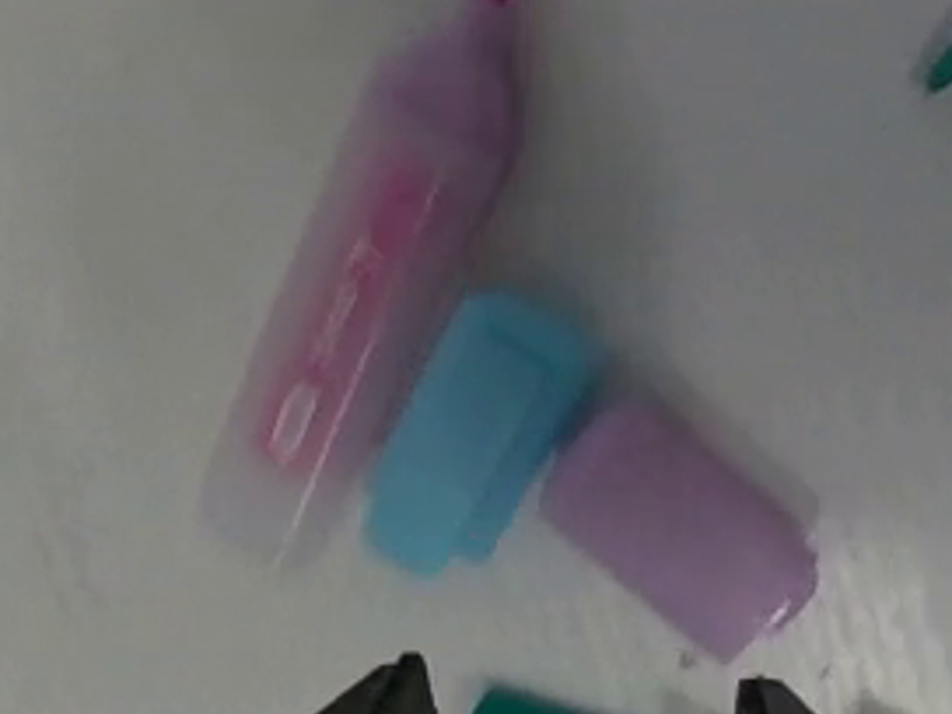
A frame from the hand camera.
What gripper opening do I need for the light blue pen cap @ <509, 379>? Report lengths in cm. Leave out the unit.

2.3

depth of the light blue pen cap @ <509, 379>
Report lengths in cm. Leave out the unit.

20.9

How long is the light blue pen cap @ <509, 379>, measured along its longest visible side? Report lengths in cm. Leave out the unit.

4.7

